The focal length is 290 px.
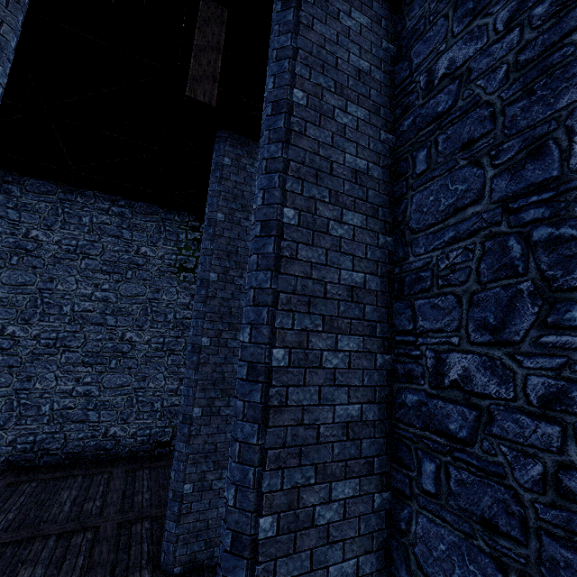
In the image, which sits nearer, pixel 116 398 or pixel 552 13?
pixel 552 13

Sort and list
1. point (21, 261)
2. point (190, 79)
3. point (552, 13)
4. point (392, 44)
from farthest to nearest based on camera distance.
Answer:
1. point (21, 261)
2. point (392, 44)
3. point (190, 79)
4. point (552, 13)

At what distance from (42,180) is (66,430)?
29.7 feet

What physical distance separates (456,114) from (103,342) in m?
12.3

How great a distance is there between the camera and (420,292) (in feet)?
10.8

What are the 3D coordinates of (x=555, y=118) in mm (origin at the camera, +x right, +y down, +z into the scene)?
(2168, -1378, 2340)

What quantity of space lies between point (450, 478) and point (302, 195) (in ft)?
10.4

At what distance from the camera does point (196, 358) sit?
642 centimetres

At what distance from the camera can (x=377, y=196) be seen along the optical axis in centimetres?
376

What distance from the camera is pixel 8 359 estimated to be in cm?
962

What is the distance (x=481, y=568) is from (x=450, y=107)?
4.44 metres

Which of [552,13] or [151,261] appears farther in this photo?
[151,261]

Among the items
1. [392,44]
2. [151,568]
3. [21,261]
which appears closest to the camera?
[392,44]

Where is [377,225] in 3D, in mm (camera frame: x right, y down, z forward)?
(1136, -802, 3691)

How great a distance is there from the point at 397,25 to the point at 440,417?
5461 millimetres

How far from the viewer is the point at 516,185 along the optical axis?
99.9 inches

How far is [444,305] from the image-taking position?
3.00 metres

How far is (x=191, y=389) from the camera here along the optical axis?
6.31 metres

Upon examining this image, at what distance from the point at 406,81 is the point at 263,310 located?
377cm

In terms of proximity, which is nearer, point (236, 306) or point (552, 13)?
point (552, 13)

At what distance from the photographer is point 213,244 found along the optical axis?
692 cm

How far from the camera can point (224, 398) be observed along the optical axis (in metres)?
6.54

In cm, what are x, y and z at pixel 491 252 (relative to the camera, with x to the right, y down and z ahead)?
(186, -33, 264)
